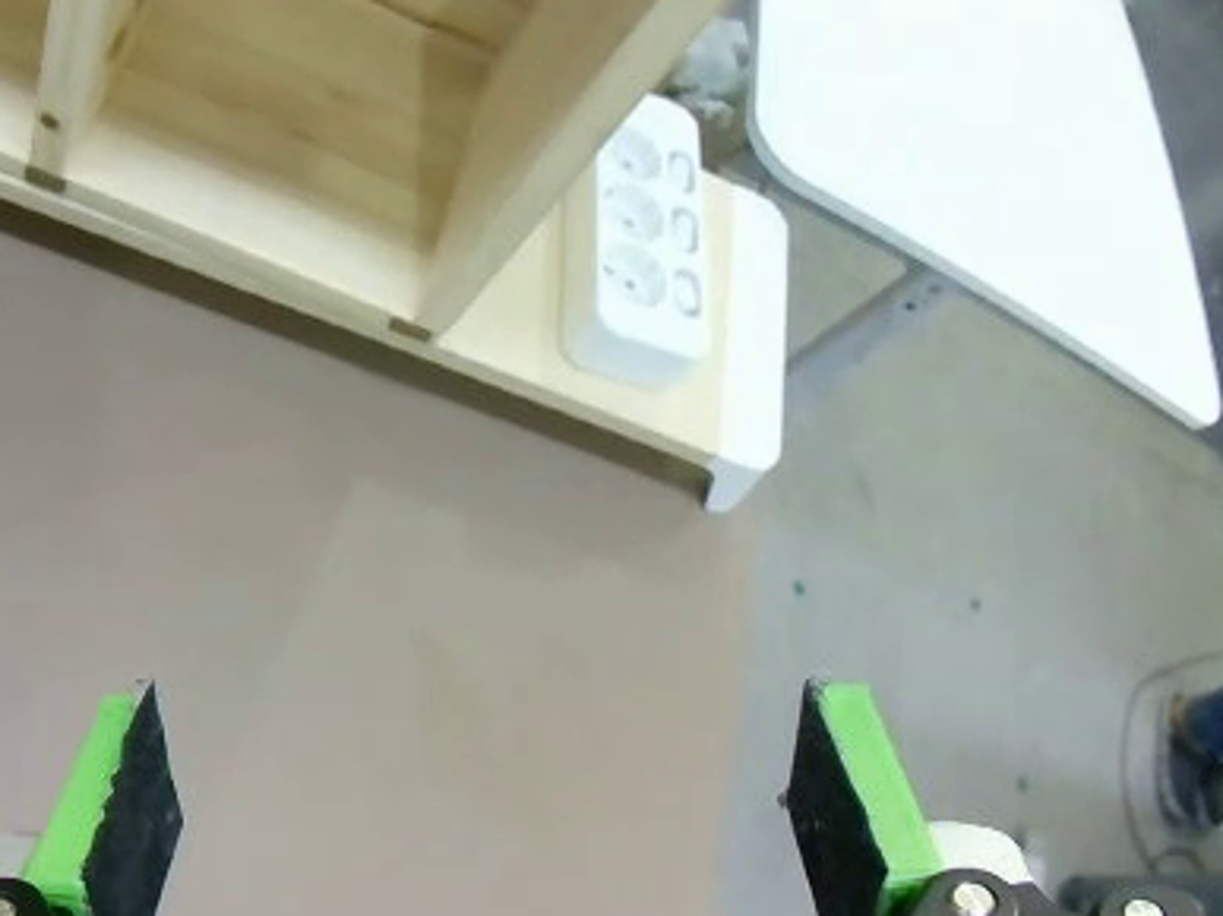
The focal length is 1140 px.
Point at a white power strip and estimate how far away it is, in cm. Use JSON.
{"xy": [636, 273], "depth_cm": 58.5}
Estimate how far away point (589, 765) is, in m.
0.562
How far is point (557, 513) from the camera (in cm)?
61.5
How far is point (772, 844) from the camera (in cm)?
160.5
